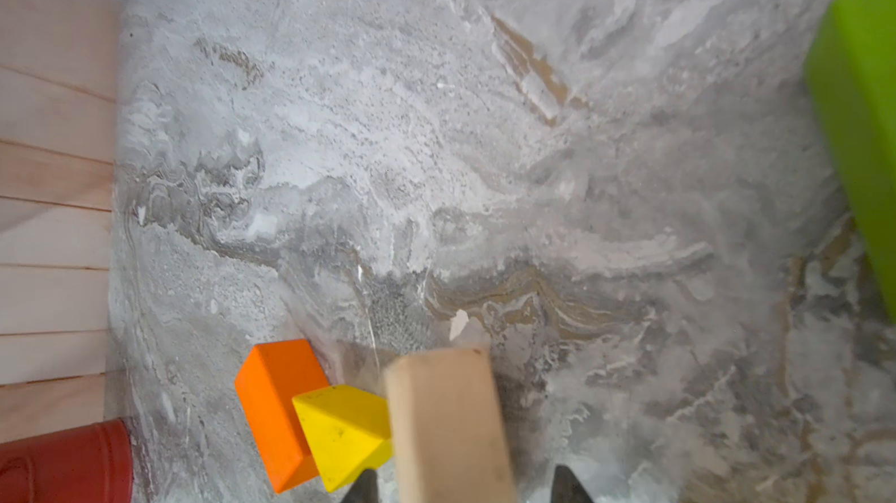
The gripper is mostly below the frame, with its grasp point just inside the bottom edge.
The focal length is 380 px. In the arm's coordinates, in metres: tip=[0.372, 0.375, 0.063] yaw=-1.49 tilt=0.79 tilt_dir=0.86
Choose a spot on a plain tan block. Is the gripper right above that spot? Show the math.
Plain tan block: pixel (457, 487)
Where the gripper would land: (544, 439)
Offset right in the image ≈ -0.010 m
Offset up in the image ≈ -0.004 m
Image right, in the arm's axes = (cos(yaw), sin(yaw)) = (cos(-1.49), sin(-1.49)) = (0.081, -0.997)
Image up, in the arm's axes = (-sin(yaw), cos(yaw)) = (0.997, 0.081)
Move = offset right × image right + offset up × image up = -0.010 × (0.081, -0.997) + (-0.004) × (0.997, 0.081) = (-0.005, 0.010) m
New position = tip + move = (0.372, 0.375) + (-0.005, 0.010) = (0.367, 0.385) m
Distance to move = √((-0.005)² + 0.010²) = 0.011 m
Lined up (within 0.02 m)? 0.011 < 0.02, so yes
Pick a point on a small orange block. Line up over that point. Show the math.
Small orange block: pixel (279, 371)
Where the gripper would land: (544, 439)
Offset right in the image ≈ -0.123 m
Offset up in the image ≈ 0.013 m
Image right, in the arm's axes = (cos(yaw), sin(yaw)) = (cos(-1.49), sin(-1.49)) = (0.081, -0.997)
Image up, in the arm's axes = (-sin(yaw), cos(yaw)) = (0.997, 0.081)
Move = offset right × image right + offset up × image up = -0.123 × (0.081, -0.997) + 0.013 × (0.997, 0.081) = (0.003, 0.124) m
New position = tip + move = (0.372, 0.375) + (0.003, 0.124) = (0.375, 0.499) m
Distance to move = √(0.003² + 0.124²) = 0.124 m
Lined up to begin with (within 0.02 m)? 0.124 ≥ 0.02, so no
